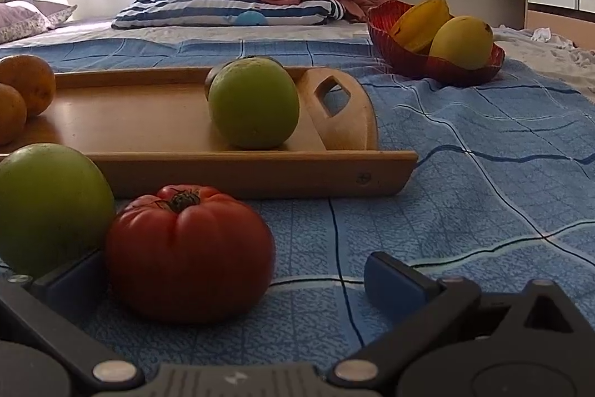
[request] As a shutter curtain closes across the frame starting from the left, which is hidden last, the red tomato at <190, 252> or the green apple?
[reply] the red tomato
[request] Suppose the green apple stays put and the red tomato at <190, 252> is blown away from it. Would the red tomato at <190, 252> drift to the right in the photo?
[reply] yes
